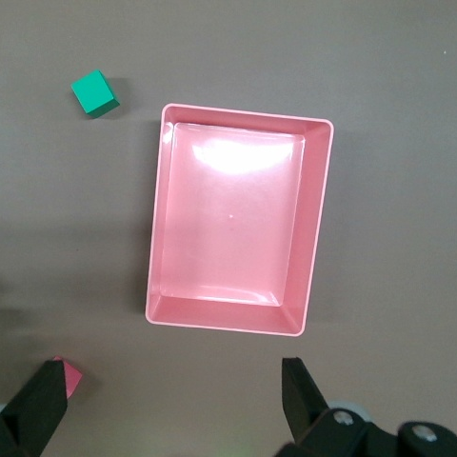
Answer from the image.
Query: Confirm or deny: the green cube @ 93,90 is wider than 3 centimeters. True or false?
Result: true
Query: what depth is the pink tray @ 244,175 at
Measure in cm. Digits only.
Result: 62.5
